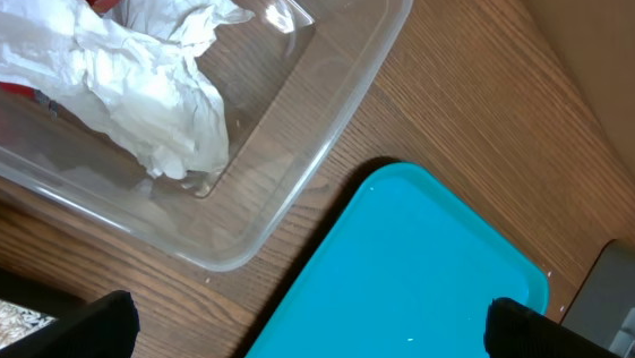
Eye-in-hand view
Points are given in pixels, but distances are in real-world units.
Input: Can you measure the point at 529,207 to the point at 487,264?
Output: 81mm
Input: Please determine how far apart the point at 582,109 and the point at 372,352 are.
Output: 350mm
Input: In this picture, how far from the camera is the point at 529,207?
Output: 407mm
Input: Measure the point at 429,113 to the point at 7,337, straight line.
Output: 351mm
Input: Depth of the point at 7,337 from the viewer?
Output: 224mm
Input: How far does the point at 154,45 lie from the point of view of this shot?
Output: 194mm
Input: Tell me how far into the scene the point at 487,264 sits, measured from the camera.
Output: 392mm
